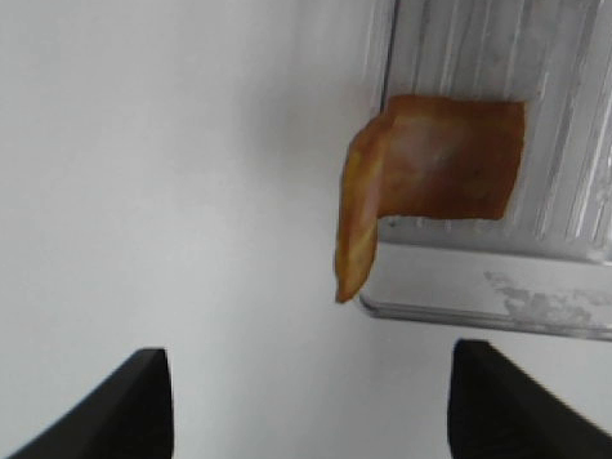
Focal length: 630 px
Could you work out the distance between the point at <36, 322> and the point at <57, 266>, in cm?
2.6 centimeters.
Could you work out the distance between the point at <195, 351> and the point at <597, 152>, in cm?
17.0 centimeters.
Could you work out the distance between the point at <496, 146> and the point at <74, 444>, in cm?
17.9 centimeters.
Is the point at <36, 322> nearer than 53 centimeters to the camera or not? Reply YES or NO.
YES.
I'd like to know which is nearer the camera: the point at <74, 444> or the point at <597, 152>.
The point at <74, 444>.
